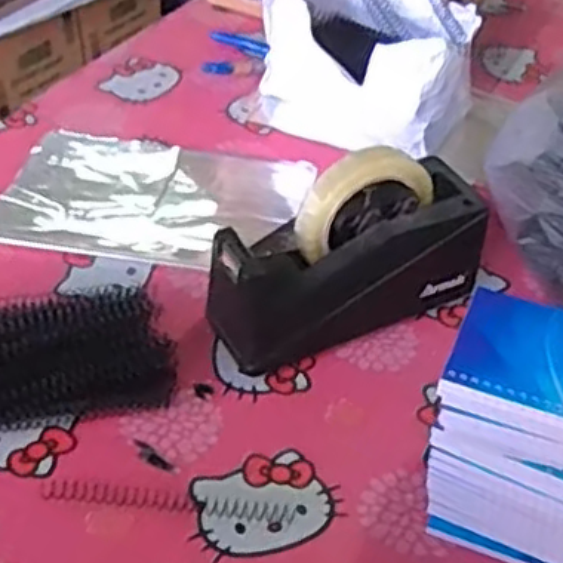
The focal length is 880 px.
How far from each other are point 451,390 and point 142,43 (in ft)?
2.275

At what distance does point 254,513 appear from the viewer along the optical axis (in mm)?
559

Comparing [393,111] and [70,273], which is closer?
[70,273]

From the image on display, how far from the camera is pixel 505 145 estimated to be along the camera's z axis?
0.716 metres

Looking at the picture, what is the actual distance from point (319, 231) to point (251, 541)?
218 millimetres

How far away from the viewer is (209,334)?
0.678 meters

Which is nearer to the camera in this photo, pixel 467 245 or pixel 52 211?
pixel 467 245

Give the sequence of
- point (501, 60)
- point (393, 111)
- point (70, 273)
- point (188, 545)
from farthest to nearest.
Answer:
point (501, 60), point (393, 111), point (70, 273), point (188, 545)

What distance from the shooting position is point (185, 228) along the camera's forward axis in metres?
0.787

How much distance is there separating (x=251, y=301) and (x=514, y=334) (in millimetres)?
195

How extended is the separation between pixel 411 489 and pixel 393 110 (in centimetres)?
38.9

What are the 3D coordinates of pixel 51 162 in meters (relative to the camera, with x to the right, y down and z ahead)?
(-0.213, -0.111, 0.843)

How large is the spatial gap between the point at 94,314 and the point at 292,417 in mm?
156

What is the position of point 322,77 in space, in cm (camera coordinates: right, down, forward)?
(4.0, -19.7, 85.7)

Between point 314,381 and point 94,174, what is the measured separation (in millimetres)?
320

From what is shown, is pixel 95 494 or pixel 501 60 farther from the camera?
pixel 501 60

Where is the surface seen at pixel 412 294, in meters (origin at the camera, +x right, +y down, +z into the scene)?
(0.101, 0.010, 0.667)

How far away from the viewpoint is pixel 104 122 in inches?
35.94

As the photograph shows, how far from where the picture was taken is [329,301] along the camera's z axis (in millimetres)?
633

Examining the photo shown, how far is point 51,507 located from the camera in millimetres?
564

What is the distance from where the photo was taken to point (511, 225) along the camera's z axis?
692 millimetres

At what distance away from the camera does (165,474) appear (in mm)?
581

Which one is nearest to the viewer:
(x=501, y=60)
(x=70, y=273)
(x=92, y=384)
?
(x=92, y=384)
